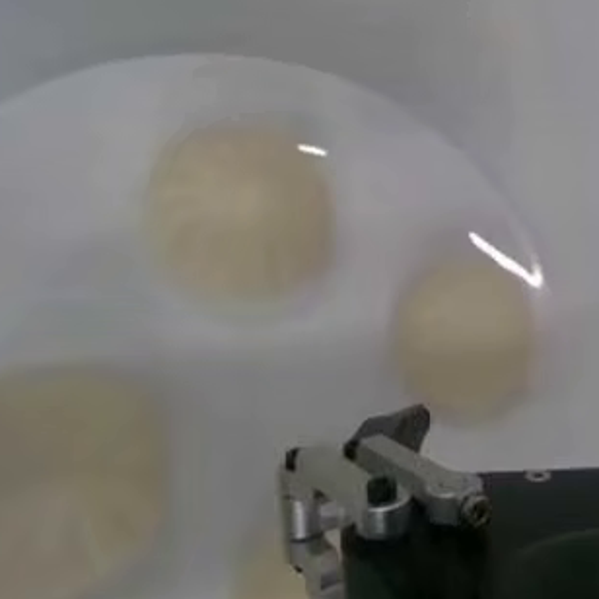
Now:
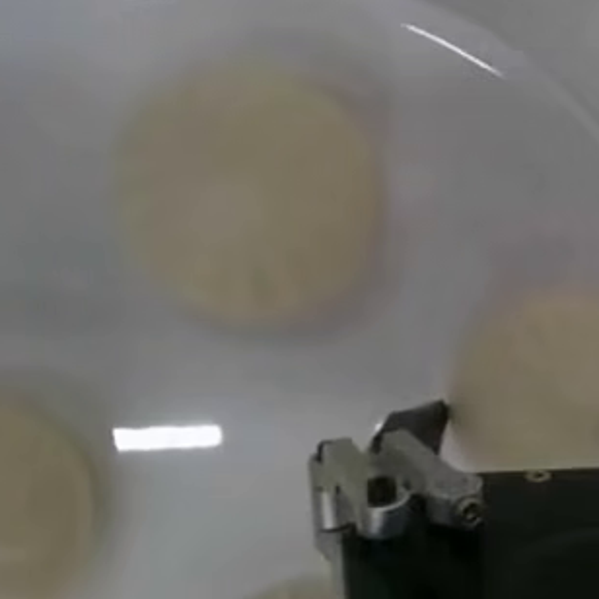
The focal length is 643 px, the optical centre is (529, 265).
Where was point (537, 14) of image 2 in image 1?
[392, 83]
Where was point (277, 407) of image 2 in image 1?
[270, 372]
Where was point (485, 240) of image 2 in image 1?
[392, 236]
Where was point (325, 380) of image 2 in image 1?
[301, 348]
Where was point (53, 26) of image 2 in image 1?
[78, 110]
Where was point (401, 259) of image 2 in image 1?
[338, 256]
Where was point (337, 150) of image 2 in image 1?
[281, 183]
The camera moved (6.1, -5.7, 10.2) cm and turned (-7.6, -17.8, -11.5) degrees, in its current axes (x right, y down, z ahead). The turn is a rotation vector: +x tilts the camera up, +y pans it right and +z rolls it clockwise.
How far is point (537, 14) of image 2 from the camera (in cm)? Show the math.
Same point in image 1: (392, 83)
Lens distortion: small
Corrected for the turn = (392, 83) rotated by (7.6, 17.8, 11.5) degrees = (641, -16)
Disparity in x = 641 - 537 = 104 px
Pixels from centre = 641 - 529 = 112 px
Depth = (focal length * move right - pixels from centre * move ahead) / disparity = (643 * 6.1 - 112 * 10.2) / 104 = (3922.3 - 1142.4) / 104 = 2779.9 / 104 = 26.7 cm
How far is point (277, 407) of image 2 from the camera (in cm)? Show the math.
Same point in image 1: (270, 372)
Lens distortion: small
Corrected for the turn = (270, 372) rotated by (7.6, 17.8, 11.5) degrees = (476, 251)
Disparity in x = 476 - 277 = 199 px
Pixels from centre = 476 - 529 = -53 px
Depth = (focal length * move right - pixels from centre * move ahead) / disparity = (643 * 6.1 - (-53) * 10.2) / 199 = (3922.3 - (-540.6)) / 199 = 4462.9 / 199 = 22.4 cm
